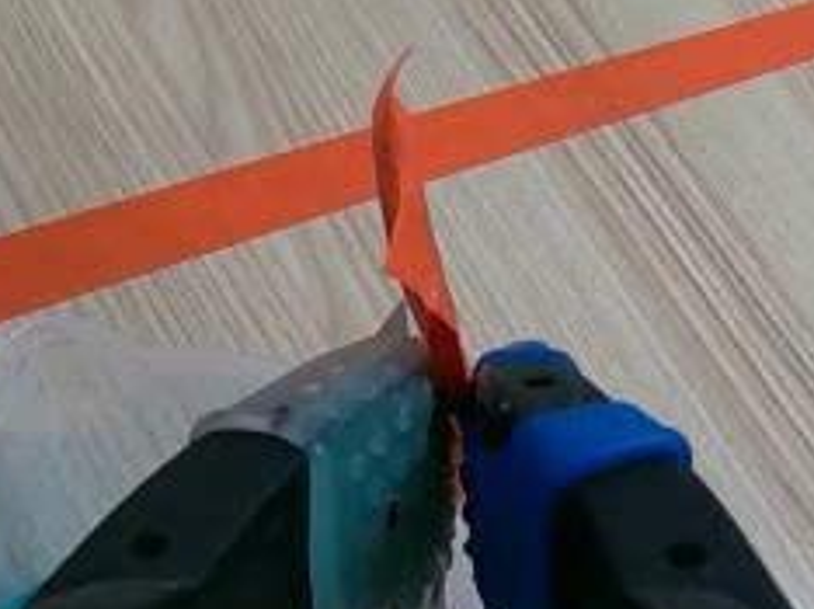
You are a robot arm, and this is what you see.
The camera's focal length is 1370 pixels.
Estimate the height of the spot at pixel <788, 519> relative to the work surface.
Its height is 0.000 m.

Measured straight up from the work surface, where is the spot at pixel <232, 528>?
Its height is 0.184 m.

